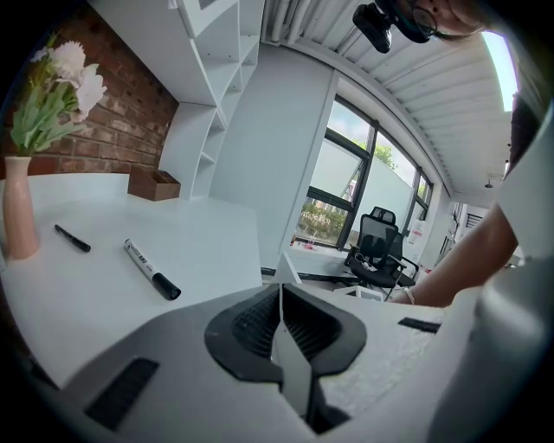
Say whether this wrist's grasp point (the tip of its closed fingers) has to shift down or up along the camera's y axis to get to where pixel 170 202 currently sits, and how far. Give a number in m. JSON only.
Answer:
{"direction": "up", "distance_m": 0.127}

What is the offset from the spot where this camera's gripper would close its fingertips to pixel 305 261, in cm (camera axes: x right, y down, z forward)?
(31.9, 46.5, 146.0)

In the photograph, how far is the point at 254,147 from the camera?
116.2cm

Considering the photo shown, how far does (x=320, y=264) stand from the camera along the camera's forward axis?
1631 mm

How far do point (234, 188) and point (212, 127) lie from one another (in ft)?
1.890

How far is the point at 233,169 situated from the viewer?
117.0 centimetres

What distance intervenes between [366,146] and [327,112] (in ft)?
3.248

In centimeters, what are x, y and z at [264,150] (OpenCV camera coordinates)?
(-14.1, -67.8, 118.7)

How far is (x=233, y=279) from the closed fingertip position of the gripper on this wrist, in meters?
0.129

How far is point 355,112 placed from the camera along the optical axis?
4.982ft

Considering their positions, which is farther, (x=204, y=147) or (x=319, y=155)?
(x=319, y=155)

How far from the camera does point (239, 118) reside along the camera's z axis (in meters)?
1.061

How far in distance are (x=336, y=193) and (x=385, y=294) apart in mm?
1887

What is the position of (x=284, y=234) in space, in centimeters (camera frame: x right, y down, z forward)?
(6.0, 15.3, 143.0)

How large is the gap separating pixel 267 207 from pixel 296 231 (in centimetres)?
65.2

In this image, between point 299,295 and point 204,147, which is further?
point 204,147

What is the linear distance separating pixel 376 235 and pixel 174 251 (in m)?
1.950

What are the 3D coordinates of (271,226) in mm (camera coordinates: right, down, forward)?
(-79, 64, 1377)

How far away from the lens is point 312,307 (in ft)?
0.234

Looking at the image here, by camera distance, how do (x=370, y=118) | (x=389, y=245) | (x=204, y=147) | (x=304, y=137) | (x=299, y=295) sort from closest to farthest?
(x=299, y=295)
(x=204, y=147)
(x=304, y=137)
(x=389, y=245)
(x=370, y=118)

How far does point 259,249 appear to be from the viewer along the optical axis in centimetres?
141.3

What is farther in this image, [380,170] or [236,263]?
[380,170]

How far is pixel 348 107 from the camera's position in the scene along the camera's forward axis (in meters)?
1.484

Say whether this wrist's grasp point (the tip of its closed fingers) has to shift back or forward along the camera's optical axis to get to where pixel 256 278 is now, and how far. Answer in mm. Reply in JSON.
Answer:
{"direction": "forward", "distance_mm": 110}

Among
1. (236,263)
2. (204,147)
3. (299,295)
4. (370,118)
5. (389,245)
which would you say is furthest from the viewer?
(370,118)

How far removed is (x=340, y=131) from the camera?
1576 millimetres

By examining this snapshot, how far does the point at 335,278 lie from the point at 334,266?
0.213 meters
